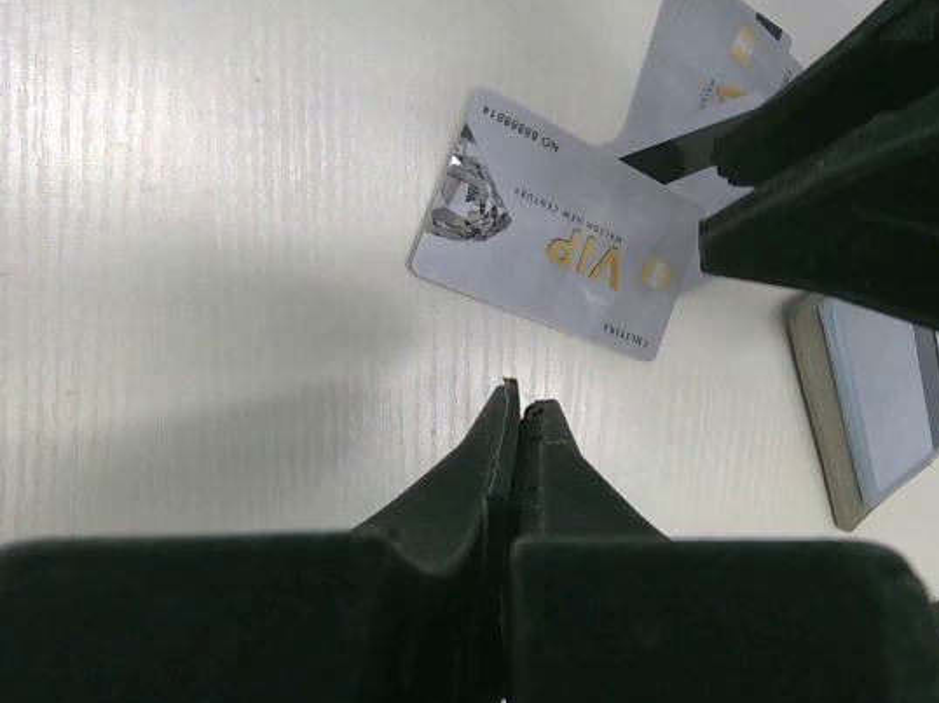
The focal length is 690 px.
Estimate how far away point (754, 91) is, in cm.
23.1
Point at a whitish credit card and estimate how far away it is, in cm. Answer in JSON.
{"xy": [545, 227], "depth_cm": 20.0}
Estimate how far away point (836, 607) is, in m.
0.03
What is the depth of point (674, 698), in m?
0.03
